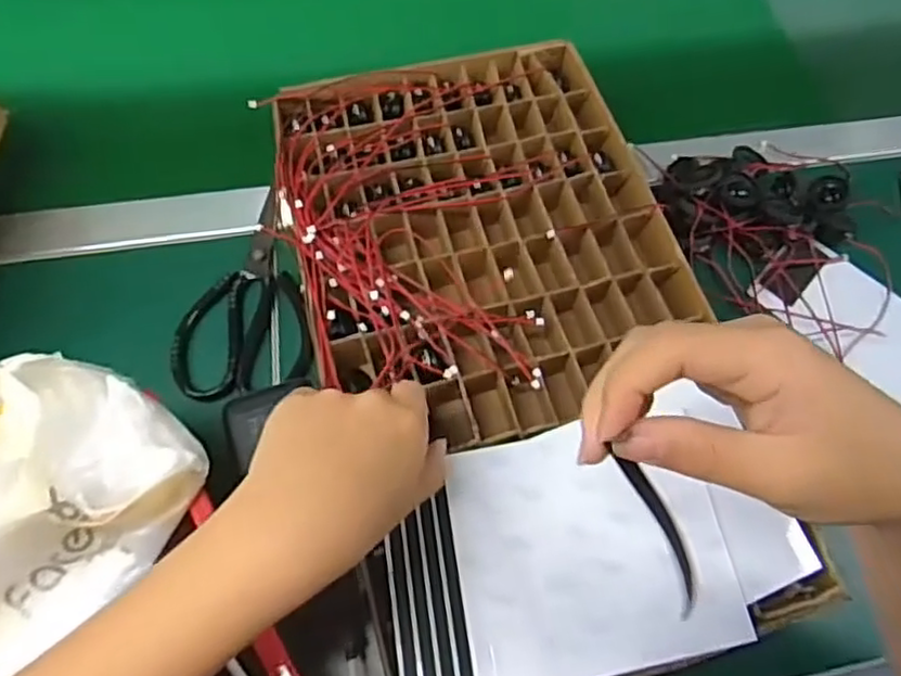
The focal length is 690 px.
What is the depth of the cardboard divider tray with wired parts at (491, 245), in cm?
50.2
